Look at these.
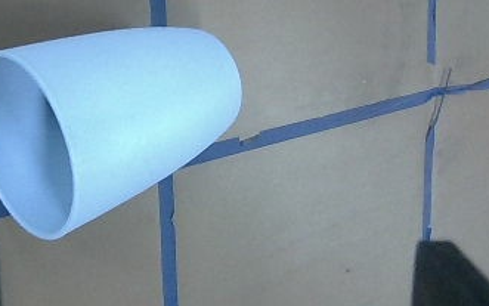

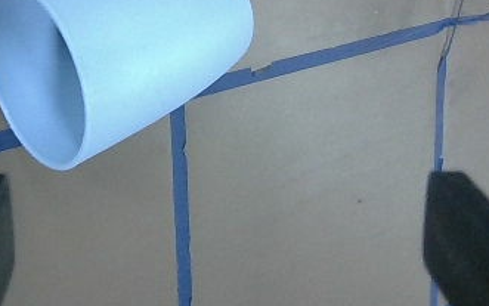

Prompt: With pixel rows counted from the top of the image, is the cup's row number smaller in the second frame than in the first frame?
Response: Yes.

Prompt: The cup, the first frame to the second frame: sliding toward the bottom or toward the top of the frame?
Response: Toward the top.

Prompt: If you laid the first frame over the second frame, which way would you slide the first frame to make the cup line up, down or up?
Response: Up.

